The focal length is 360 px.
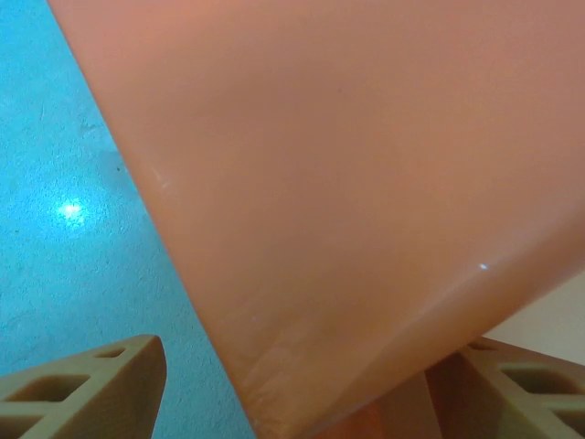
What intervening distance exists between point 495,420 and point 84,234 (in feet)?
0.527

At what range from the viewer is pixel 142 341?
0.280 ft

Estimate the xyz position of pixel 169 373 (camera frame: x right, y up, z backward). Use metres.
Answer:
(-0.044, -0.057, -0.130)

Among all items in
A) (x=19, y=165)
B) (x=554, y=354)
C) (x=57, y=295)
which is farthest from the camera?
(x=19, y=165)

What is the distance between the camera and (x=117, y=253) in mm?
150

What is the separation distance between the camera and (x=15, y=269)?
0.159 metres

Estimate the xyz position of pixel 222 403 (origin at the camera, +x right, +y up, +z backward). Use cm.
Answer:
(-2.3, -6.4, -12.2)

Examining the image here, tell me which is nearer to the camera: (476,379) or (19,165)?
(476,379)

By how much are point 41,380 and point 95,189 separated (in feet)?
0.361

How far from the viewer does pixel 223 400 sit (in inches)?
4.83

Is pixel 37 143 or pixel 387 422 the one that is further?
pixel 37 143

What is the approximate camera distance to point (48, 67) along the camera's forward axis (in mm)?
197

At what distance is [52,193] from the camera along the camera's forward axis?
0.168 meters

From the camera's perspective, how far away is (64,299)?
0.149 metres

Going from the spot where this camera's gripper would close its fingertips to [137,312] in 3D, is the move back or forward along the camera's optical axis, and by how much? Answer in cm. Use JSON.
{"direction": "forward", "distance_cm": 4.6}

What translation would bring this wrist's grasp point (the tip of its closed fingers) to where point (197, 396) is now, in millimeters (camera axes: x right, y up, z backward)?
(-33, -29, -31)

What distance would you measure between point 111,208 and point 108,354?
0.092 metres

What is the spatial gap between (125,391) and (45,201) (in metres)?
0.131

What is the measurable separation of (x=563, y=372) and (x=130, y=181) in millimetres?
161

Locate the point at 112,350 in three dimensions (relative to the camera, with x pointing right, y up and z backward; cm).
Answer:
(-4.1, -3.1, -8.2)

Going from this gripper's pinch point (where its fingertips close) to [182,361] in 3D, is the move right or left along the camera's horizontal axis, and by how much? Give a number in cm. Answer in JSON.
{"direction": "left", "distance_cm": 4.0}

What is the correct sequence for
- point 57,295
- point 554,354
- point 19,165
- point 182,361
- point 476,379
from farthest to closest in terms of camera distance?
point 19,165, point 57,295, point 182,361, point 554,354, point 476,379

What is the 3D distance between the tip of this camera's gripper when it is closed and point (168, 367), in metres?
0.062

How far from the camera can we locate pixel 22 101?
19.3 cm

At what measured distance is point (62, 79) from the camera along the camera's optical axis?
0.627 ft

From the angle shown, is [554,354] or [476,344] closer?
[476,344]
